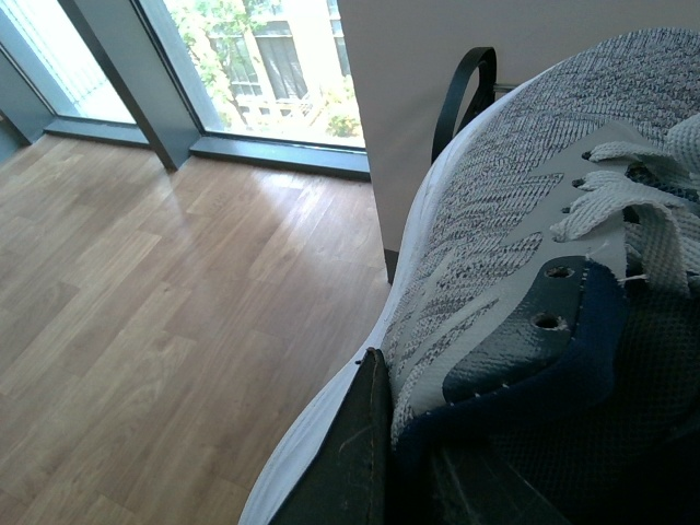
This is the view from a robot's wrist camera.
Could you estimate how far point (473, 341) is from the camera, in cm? 7.4 centimeters
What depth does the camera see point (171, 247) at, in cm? 134.1 centimeters
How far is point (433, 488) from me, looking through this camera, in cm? 6.5 centimeters
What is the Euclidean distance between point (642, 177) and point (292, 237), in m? 1.194 meters
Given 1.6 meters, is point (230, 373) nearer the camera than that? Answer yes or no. Yes
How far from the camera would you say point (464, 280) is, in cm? 9.4 centimeters
